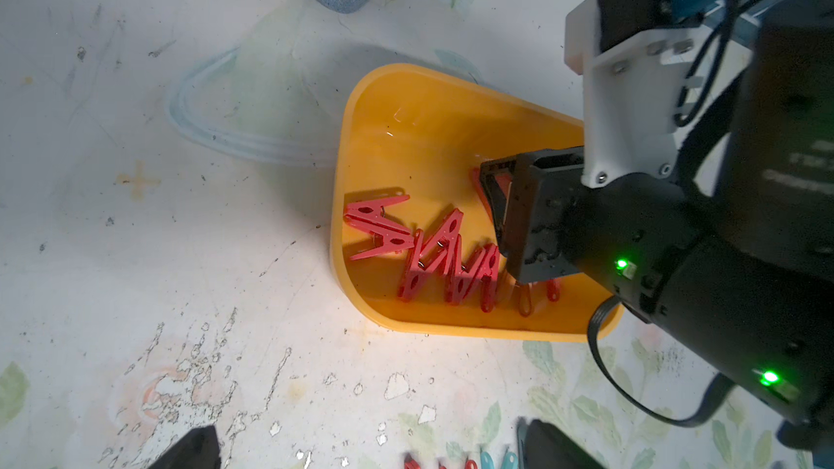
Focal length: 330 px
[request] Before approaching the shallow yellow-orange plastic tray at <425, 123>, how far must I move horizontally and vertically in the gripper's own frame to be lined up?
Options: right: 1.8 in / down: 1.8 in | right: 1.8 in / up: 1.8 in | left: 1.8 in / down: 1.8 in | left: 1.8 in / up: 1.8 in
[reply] right: 1.8 in / up: 1.8 in
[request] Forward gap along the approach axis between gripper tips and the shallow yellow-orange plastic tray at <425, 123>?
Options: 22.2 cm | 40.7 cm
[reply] 22.2 cm
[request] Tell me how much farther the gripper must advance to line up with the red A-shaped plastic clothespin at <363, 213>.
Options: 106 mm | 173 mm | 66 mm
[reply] 173 mm
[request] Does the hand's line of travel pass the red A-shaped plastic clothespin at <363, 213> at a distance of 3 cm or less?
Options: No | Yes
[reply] Yes
